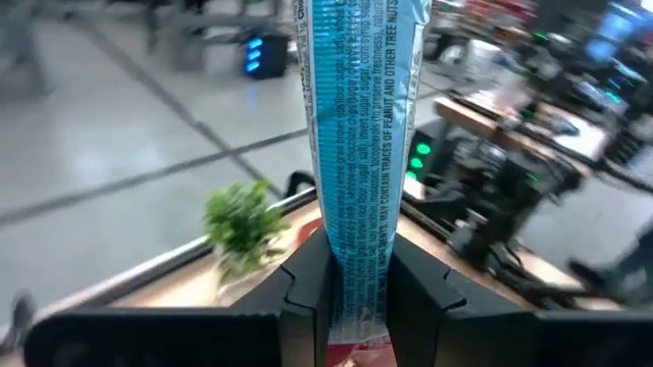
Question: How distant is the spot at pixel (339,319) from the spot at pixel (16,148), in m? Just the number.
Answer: 2.678

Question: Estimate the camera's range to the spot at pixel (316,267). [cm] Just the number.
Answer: 7.3

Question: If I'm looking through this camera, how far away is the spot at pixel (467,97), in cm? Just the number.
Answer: 217.4

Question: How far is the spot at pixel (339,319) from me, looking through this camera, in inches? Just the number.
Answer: 3.5

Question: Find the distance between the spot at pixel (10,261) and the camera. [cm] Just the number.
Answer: 143.3

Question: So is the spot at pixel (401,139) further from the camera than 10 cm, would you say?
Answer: no

